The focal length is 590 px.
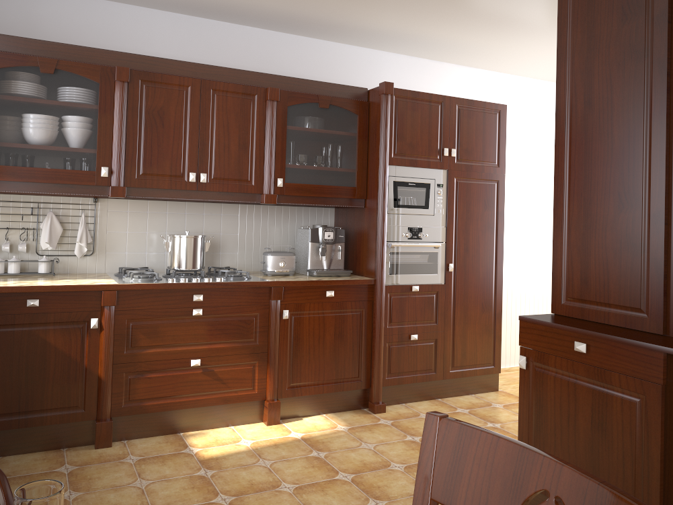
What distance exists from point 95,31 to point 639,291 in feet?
10.4

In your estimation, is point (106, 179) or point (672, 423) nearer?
point (672, 423)

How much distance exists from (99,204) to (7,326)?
0.94m

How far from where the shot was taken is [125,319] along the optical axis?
308 cm

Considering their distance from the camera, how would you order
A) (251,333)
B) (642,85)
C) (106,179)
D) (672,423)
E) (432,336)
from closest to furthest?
(672,423) < (642,85) < (106,179) < (251,333) < (432,336)

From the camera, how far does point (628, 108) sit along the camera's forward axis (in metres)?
2.18

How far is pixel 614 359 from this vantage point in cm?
208

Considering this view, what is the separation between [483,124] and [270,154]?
1561 millimetres

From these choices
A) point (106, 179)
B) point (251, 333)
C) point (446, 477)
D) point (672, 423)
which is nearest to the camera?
point (446, 477)

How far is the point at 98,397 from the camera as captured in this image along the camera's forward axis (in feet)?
9.97

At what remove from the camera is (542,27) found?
3.70 meters

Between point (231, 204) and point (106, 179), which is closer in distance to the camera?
point (106, 179)

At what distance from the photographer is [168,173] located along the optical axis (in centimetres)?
324

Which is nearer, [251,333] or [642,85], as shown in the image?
[642,85]

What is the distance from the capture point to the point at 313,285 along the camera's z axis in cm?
350

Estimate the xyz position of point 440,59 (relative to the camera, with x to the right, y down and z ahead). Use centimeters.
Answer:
(81, -150, 451)

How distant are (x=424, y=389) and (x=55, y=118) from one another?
2.74 metres

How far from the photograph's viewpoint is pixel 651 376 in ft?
6.41

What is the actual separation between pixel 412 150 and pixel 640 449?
228 cm

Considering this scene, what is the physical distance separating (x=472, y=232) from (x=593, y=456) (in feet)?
6.87

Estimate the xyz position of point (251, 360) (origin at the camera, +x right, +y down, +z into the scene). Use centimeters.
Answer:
(-48, 60, 340)

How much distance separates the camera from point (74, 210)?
11.4 feet

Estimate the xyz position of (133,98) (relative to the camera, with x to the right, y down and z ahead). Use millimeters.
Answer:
(-1088, -824, 3129)
